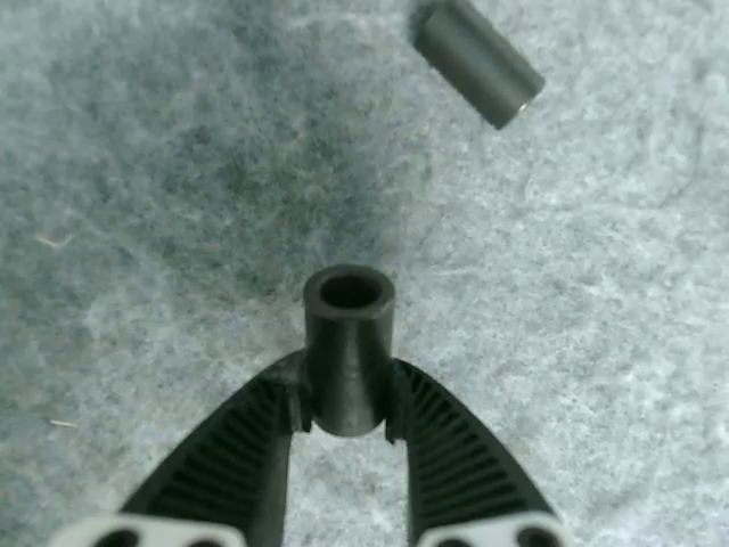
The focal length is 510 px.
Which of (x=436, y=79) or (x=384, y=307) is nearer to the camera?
(x=384, y=307)

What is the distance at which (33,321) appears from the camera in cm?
13.5

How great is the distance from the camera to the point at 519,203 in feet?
0.495

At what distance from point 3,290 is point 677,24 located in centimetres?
20.6

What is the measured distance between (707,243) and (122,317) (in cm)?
17.3

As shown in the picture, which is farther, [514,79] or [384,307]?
[514,79]

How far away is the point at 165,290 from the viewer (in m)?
0.139

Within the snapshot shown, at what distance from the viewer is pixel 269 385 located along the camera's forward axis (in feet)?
0.352

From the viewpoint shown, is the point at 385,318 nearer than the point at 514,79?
Yes

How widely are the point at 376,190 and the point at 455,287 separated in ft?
0.118

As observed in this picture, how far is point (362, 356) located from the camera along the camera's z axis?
99 millimetres

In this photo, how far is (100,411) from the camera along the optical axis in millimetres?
138

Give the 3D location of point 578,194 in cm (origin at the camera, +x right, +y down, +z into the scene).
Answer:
(5.9, -2.4, 15.3)

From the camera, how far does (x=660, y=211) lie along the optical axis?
0.513 feet

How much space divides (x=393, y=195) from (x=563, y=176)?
0.168 ft

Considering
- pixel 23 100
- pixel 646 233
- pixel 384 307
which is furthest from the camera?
pixel 646 233

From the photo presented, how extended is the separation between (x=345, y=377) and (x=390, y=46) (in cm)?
9.5

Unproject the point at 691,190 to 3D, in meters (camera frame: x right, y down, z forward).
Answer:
(0.096, -0.026, 0.158)

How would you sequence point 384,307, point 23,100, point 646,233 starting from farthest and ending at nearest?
point 646,233 → point 23,100 → point 384,307

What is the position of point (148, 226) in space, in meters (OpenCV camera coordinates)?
(-0.061, -0.013, 0.138)

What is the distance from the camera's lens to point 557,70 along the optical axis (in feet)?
0.496

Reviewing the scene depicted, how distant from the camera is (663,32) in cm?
15.5

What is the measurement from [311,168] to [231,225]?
0.088 ft
